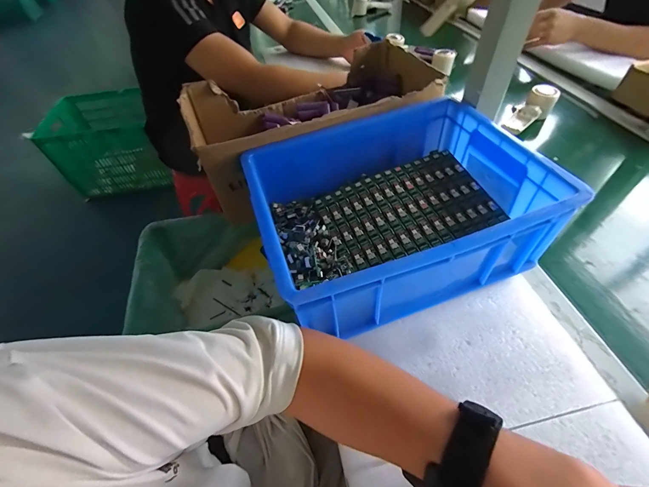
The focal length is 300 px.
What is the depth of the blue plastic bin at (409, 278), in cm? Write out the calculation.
Endpoints: (277, 290), (587, 185)
Actual size ~ 44.0 cm
Apparent size = sqrt((587 - 277)**2 + (290 - 185)**2) = 327 px
Depth = focal length * actual size / apparent size = 300 * 44.0 / 327 = 40.4 cm
